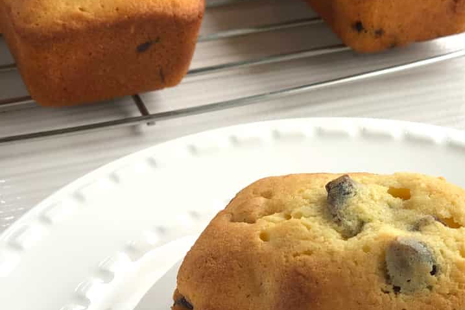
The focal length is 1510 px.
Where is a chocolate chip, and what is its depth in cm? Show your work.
Pixel: (341, 205)
Opposite edges: (337, 177), (350, 236)
Apparent size = sqrt((350 - 337)^2 + (236 - 177)^2) = 60 px
True size ≈ 1.4 cm
Depth = focal length * true size / apparent size = 1510 * 1.4 / 60 = 35.2 cm
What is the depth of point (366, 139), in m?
0.409
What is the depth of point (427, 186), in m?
0.348
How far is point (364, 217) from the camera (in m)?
0.339
